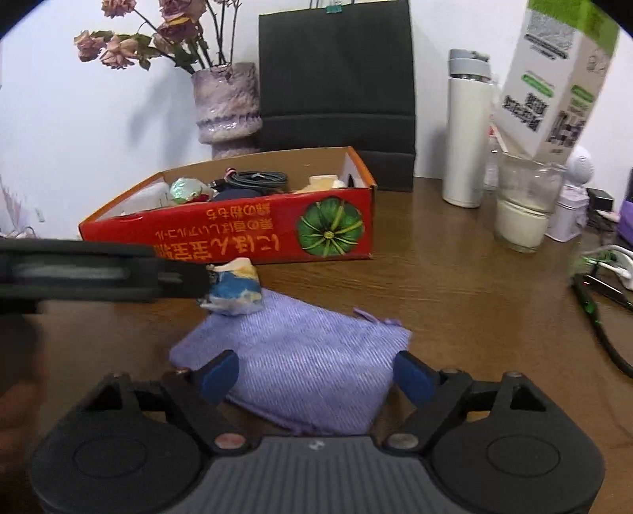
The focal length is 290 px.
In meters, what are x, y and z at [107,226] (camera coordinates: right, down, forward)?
(-0.219, -0.062, 0.245)

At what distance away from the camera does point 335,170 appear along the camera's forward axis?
1.401 feet

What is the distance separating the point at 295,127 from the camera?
42.9 centimetres

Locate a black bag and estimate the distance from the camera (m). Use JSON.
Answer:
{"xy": [336, 87], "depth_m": 0.376}

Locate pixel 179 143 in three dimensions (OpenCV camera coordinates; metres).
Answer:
(-0.344, -0.350, 0.607)

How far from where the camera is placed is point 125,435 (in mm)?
49

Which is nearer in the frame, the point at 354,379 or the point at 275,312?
the point at 354,379

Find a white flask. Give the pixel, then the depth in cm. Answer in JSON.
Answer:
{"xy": [467, 134], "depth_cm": 31.9}

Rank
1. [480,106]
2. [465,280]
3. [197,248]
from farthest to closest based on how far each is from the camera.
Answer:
[480,106]
[197,248]
[465,280]

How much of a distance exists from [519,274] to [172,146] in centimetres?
75.8

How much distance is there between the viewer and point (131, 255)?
0.329 feet

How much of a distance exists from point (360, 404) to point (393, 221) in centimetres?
25.5

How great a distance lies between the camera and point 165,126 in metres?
0.582

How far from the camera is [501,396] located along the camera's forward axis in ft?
0.232

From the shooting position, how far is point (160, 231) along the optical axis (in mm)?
250

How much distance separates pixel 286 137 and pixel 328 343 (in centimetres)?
38.6

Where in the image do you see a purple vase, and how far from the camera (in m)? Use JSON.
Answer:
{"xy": [227, 106], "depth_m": 0.418}

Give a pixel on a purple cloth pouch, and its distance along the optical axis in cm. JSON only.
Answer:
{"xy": [304, 362], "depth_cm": 17.0}

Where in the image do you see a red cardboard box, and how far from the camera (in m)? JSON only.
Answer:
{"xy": [253, 229], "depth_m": 0.251}

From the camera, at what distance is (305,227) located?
0.822ft

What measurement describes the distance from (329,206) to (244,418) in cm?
17.3

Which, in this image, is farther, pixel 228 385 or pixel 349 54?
pixel 349 54
